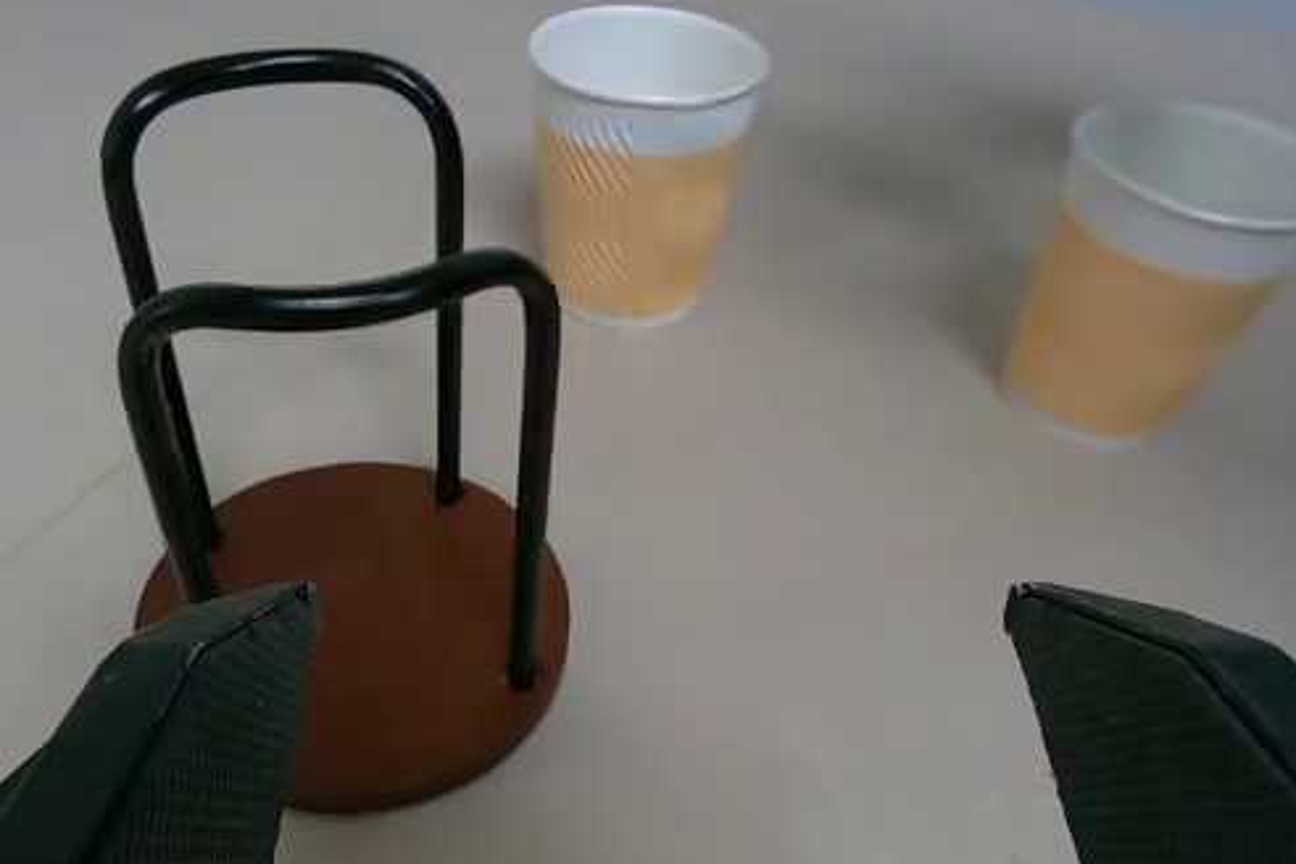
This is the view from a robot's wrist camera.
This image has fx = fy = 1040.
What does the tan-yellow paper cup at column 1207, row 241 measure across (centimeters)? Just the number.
6.6

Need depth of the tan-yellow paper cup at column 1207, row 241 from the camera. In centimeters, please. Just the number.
27.0

